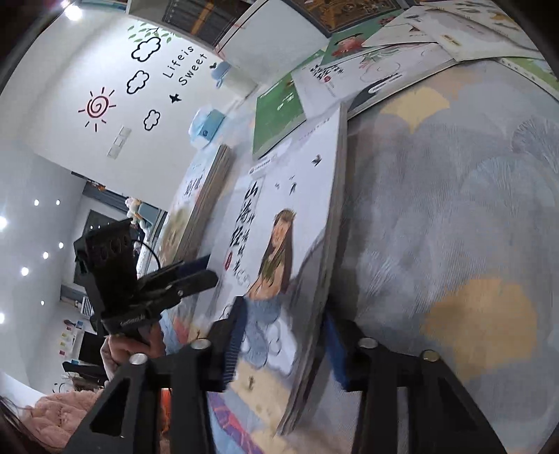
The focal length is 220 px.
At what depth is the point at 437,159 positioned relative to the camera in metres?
0.089

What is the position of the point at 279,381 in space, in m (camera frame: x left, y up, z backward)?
(0.001, -0.081, -0.112)

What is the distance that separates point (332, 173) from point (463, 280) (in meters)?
0.097

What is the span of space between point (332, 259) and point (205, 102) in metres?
1.898

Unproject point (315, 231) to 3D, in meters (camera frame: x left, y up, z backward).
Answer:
(-0.020, 0.009, -0.127)

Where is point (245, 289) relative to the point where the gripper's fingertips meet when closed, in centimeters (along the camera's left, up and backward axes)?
(3.0, 0.2, -4.2)

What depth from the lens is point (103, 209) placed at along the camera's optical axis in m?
3.299

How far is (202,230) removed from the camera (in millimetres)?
309

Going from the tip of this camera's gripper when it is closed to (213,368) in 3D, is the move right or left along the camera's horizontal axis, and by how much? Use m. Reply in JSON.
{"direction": "left", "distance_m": 0.027}

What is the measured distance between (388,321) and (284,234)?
0.092m

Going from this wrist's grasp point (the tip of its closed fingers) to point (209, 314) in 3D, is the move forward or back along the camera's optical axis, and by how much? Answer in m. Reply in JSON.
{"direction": "forward", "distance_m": 0.080}

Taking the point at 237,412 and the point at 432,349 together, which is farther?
the point at 237,412

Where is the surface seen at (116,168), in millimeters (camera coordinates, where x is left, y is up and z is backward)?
(1215, 578, -1162)

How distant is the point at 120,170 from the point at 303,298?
1713 millimetres

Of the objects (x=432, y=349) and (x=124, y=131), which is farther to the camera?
(x=124, y=131)

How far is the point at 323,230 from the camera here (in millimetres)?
122

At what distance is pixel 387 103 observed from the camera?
4.95 inches

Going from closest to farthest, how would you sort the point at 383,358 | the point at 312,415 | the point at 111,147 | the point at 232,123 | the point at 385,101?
the point at 383,358 → the point at 312,415 → the point at 385,101 → the point at 232,123 → the point at 111,147

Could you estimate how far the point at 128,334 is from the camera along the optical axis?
206 mm

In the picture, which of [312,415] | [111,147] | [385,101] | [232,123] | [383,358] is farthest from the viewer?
[111,147]

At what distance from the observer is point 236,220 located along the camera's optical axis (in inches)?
8.95

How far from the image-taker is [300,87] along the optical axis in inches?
8.99

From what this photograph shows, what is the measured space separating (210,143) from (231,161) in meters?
0.366

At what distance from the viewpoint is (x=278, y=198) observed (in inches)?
7.04

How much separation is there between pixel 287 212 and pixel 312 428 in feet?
0.488

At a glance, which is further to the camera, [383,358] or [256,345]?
[256,345]

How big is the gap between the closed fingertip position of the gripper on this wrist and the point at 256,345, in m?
0.038
